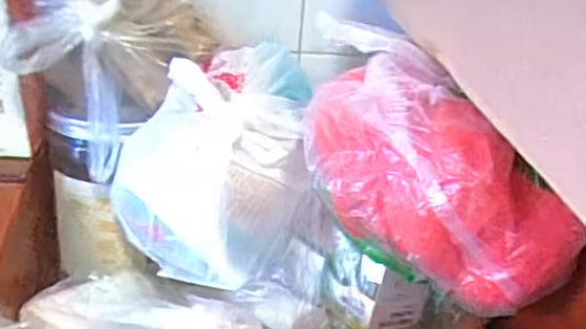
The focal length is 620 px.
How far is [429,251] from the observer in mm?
322

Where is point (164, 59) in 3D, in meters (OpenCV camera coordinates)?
(-0.079, -0.065, 0.380)

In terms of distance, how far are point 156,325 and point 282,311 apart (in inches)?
3.58

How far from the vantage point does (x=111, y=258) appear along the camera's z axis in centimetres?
43.1

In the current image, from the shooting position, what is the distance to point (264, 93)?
416 millimetres

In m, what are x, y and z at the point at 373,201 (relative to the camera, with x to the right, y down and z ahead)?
(0.043, 0.020, 0.327)

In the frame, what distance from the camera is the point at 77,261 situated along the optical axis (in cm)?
43.5

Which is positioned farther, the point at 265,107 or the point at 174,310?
the point at 265,107

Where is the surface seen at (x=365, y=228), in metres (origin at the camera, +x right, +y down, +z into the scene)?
(0.040, 0.035, 0.337)

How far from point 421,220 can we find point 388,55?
0.090 metres

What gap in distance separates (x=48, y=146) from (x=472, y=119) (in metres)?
0.280

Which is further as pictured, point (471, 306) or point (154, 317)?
point (471, 306)

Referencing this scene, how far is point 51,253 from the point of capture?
0.437 metres

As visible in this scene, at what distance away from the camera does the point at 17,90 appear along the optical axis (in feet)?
1.285

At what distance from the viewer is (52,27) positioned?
0.353 metres

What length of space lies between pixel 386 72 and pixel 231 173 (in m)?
0.122

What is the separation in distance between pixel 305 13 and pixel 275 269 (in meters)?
0.200

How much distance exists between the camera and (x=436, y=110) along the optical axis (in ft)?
1.023

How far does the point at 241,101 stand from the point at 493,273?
18.7 centimetres

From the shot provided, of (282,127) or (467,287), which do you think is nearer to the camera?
(467,287)

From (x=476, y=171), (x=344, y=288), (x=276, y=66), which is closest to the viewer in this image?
(x=476, y=171)

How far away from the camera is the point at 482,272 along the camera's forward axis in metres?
0.321

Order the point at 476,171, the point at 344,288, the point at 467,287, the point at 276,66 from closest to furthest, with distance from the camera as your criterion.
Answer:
the point at 476,171
the point at 467,287
the point at 344,288
the point at 276,66
